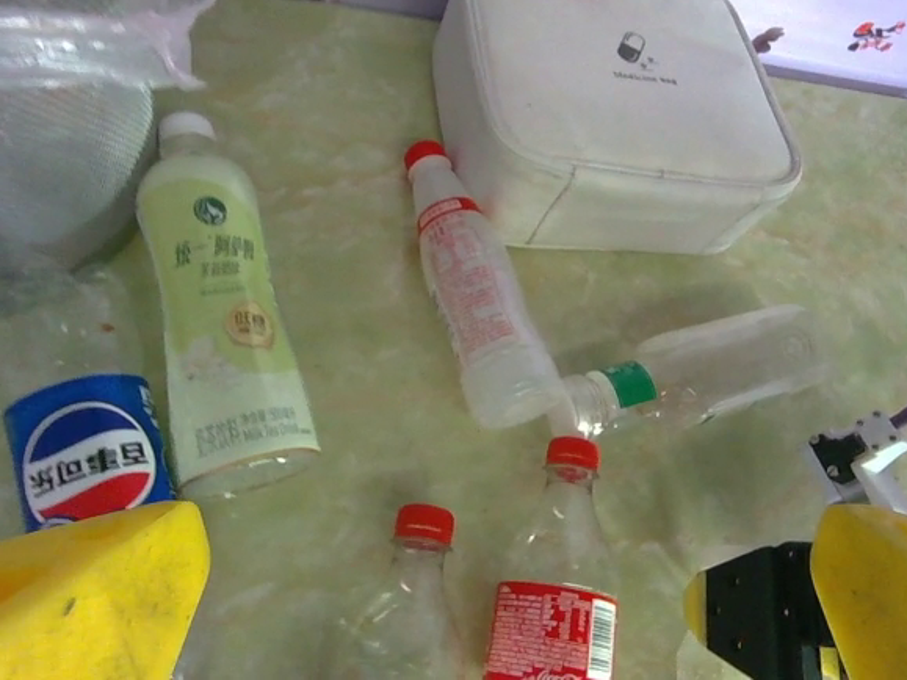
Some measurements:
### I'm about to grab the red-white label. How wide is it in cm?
Looks like 4.0 centimetres.

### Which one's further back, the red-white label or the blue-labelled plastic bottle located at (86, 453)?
The red-white label lies farther out.

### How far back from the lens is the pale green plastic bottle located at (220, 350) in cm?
28.9 centimetres, roughly.

